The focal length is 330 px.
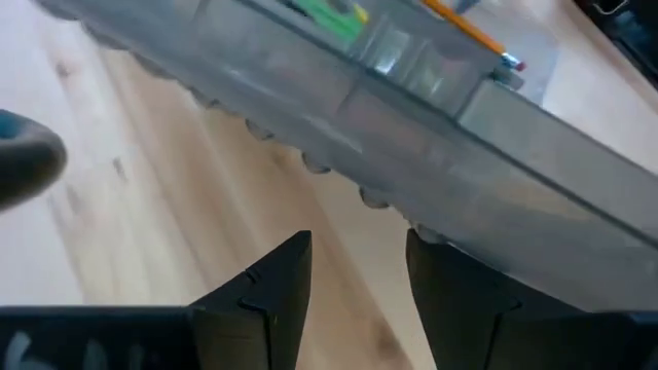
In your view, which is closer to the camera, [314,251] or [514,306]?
[514,306]

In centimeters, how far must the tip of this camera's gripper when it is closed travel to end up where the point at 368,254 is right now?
9.3

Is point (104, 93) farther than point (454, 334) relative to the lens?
Yes

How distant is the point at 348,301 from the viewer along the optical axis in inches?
7.37

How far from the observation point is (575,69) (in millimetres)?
288

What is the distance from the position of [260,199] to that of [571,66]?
0.955 feet

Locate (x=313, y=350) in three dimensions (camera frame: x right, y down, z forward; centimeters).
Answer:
(-1.0, 8.6, 17.5)

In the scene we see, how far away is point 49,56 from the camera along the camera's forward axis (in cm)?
20.9

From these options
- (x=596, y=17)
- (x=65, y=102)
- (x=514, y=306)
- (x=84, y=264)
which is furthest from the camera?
(x=596, y=17)

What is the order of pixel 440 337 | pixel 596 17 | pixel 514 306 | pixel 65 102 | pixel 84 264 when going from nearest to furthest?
pixel 514 306
pixel 440 337
pixel 84 264
pixel 65 102
pixel 596 17

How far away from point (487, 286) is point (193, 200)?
168 mm

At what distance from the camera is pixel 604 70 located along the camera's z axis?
294mm

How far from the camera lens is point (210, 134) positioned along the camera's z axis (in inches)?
8.23

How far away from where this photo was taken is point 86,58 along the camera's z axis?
21.4 cm

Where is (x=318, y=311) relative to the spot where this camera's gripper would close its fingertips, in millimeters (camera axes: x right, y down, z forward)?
(-17, 49, 73)

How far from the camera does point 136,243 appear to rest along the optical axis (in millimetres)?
179

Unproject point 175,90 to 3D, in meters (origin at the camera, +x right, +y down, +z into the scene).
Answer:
(-0.102, -0.063, 0.216)

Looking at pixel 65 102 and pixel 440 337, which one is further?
pixel 65 102

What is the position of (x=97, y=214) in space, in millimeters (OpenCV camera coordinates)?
(-128, 14, 181)

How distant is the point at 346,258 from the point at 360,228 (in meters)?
0.020

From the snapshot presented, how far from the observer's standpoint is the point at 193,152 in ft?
0.665

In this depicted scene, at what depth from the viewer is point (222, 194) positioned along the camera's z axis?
7.74 inches

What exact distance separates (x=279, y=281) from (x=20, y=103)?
0.225 m

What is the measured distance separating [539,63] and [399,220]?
19.9cm

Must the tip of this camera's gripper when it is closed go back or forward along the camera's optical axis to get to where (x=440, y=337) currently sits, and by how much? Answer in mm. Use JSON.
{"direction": "back", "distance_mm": 28}

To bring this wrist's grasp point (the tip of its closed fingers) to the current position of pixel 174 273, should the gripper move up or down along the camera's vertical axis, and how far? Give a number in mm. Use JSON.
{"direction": "down", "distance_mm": 27}

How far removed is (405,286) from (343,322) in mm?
42
